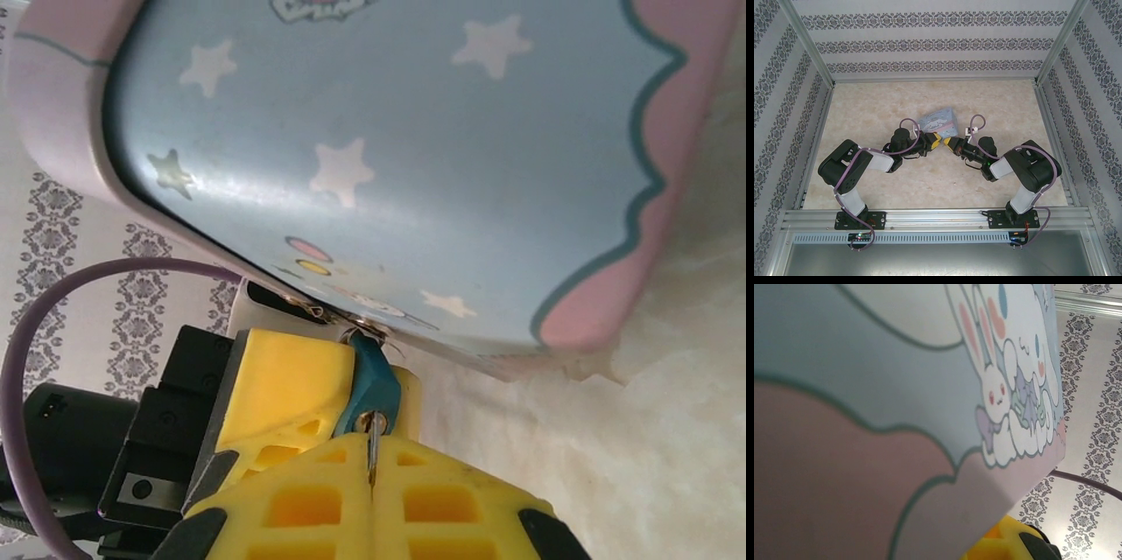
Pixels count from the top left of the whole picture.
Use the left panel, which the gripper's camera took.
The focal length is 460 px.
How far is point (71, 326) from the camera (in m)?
0.668
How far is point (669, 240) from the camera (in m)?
0.161
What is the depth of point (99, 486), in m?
0.197
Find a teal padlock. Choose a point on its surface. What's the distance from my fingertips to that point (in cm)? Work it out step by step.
Where the fingertips would meet: at (376, 458), depth ≈ 9.3 cm
Teal padlock: at (376, 386), depth ≈ 10.6 cm
Forward = object depth − fingertip depth = 10.6 − 9.3 = 1.3 cm
Right of the fingertips ≈ 0.0 cm
Down from the fingertips ≈ -1.2 cm
Total distance = √(forward² + right² + down²) = √(1.3² + 0.0² + (-1.2)²) = 1.8 cm
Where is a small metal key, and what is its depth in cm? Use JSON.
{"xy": [371, 437], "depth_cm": 8.8}
